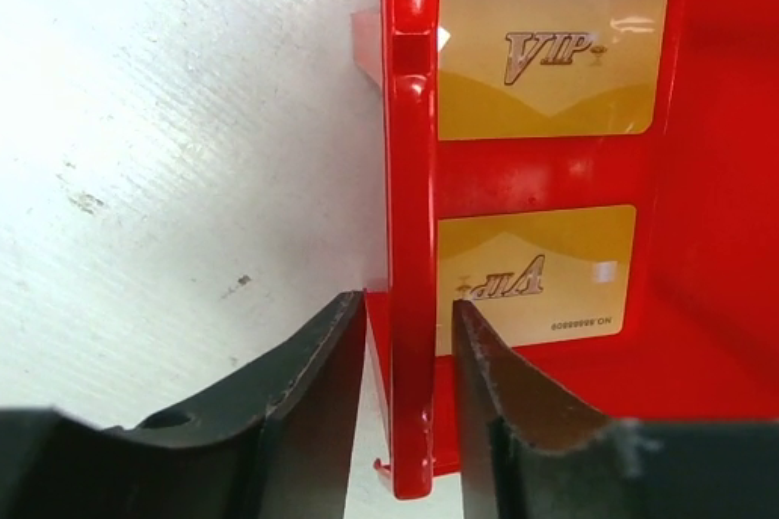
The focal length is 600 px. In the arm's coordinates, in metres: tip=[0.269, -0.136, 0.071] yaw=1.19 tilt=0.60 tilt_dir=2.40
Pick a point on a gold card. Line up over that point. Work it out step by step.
Gold card: at (542, 272)
Spot straight below the gripper: (404, 308)
Error right in the picture ≈ 0.063 m
Error up in the picture ≈ -0.017 m (as if seen from straight overhead; perspective puts the point's pixel above the landing spot)
Picture right, in the arm's axes = (cos(yaw), sin(yaw)) = (cos(1.19), sin(1.19)) = (0.372, 0.928)
Picture up, in the arm's axes = (-sin(yaw), cos(yaw)) = (-0.928, 0.372)
Move = error right * picture right + error up * picture up = 0.063 * (0.372, 0.928) + (-0.017) * (-0.928, 0.372) = (0.039, 0.052) m
Target = tip + move = (0.269, -0.136) + (0.039, 0.052) = (0.308, -0.084) m
Length of the move = sqrt(0.039^2 + 0.052^2) = 0.065 m
Already lined up (within 0.02 m)? 0.065 >= 0.02, so no
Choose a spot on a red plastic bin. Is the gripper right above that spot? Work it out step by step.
Red plastic bin: at (751, 177)
Spot straight below the gripper: (404, 308)
Error right in the picture ≈ 0.103 m
Error up in the picture ≈ 0.028 m
Picture right, in the arm's axes = (cos(yaw), sin(yaw)) = (cos(1.19), sin(1.19)) = (0.372, 0.928)
Picture up, in the arm's axes = (-sin(yaw), cos(yaw)) = (-0.928, 0.372)
Move = error right * picture right + error up * picture up = 0.103 * (0.372, 0.928) + 0.028 * (-0.928, 0.372) = (0.012, 0.106) m
Target = tip + move = (0.269, -0.136) + (0.012, 0.106) = (0.281, -0.030) m
Length of the move = sqrt(0.012^2 + 0.106^2) = 0.107 m
Lined up (within 0.02 m)? 0.107 >= 0.02, so no
